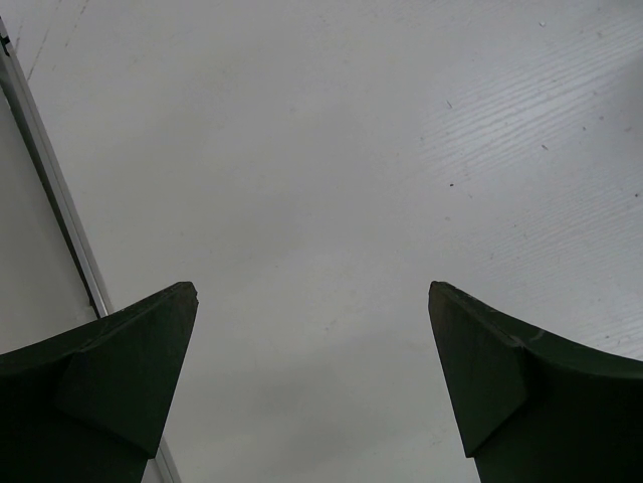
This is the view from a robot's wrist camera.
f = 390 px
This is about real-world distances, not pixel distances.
**How much distance lies between pixel (346,255) and pixel (381,161), point to point?**
Roughly 8.4 cm in a straight line.

**What's the distance from my viewpoint to pixel (281,172)?**
The depth is 34.9 cm.

**is pixel (346,255) further away than 40 cm from cam**
no

**For this image, is the camera closer to pixel (137,91) or not, when compared with pixel (424,207)?**
no

